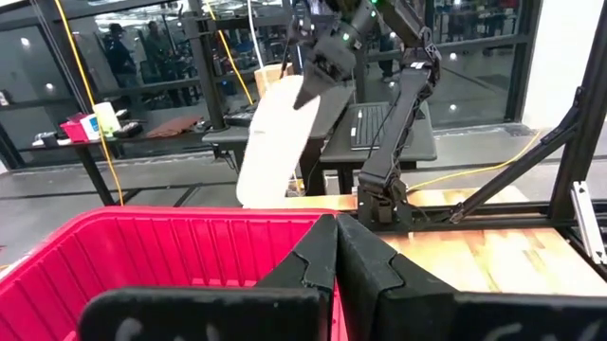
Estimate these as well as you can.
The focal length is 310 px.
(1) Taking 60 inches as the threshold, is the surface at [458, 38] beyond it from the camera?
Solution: yes
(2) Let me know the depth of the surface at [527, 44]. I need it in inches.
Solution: 124.3
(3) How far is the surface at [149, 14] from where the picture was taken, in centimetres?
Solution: 333.8
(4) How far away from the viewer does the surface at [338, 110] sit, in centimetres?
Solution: 118.2
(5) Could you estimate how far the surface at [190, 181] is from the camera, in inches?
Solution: 121.3
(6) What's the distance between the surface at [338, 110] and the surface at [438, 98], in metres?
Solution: 2.815
